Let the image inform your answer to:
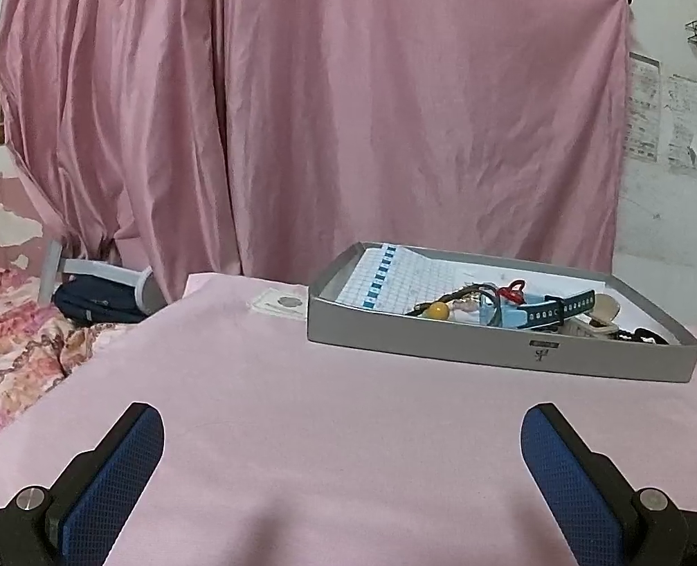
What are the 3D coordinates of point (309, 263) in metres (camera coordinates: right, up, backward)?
(-0.091, 0.047, -1.003)

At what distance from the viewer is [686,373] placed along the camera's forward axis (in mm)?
273

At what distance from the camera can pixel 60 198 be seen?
0.96 m

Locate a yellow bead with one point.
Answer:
(437, 311)

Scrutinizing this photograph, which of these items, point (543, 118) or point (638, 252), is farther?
point (638, 252)

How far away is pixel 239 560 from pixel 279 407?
0.11 meters

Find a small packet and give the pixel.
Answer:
(282,303)

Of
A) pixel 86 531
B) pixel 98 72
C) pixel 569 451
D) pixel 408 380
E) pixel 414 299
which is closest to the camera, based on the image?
pixel 86 531

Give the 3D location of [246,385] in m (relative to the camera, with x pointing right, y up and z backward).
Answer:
(-0.064, -0.064, -0.256)

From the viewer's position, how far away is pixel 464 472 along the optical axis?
0.19m

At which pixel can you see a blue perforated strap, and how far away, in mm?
(561,304), 319 mm

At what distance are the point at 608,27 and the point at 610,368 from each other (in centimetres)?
87.6

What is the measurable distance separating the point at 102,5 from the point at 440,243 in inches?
42.86

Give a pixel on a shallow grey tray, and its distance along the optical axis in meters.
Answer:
(447, 349), 0.305 meters

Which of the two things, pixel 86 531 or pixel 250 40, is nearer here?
pixel 86 531

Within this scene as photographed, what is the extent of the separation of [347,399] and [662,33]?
1218mm

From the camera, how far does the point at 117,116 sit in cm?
78.4

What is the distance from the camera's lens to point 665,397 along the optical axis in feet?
0.84

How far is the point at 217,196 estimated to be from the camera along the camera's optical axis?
843 millimetres

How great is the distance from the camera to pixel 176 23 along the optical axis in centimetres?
73.3

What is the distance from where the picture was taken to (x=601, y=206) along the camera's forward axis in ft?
2.75
